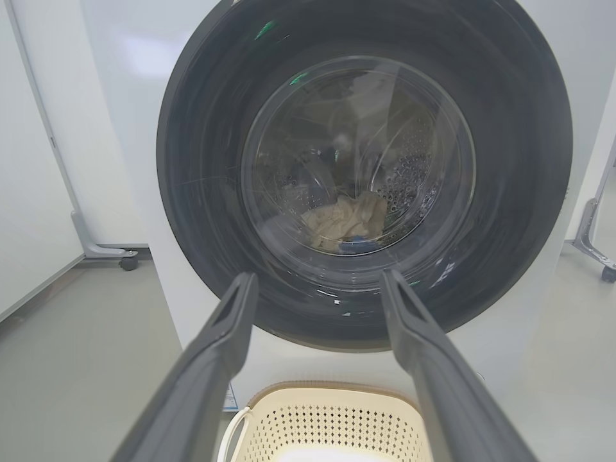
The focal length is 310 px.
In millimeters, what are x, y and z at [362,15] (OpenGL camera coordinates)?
(58, 228, -335)

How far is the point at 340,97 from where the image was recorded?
0.396 metres

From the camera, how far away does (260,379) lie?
20.51 inches

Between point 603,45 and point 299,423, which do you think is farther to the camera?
point 299,423

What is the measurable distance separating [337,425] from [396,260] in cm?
30.2

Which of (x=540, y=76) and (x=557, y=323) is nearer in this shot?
(x=540, y=76)

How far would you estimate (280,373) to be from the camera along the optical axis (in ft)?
1.702

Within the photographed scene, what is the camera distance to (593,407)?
666 millimetres

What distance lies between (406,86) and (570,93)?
0.185 meters

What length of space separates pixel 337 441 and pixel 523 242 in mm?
427

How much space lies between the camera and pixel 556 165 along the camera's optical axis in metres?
0.324

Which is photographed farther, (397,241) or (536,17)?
(397,241)

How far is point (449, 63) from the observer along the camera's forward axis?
349 millimetres

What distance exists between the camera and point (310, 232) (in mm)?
469

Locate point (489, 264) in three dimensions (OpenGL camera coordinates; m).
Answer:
(0.227, -0.041, -0.382)

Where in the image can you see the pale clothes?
[345,221]

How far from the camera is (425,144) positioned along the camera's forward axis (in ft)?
1.345

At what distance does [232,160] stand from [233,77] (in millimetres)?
98
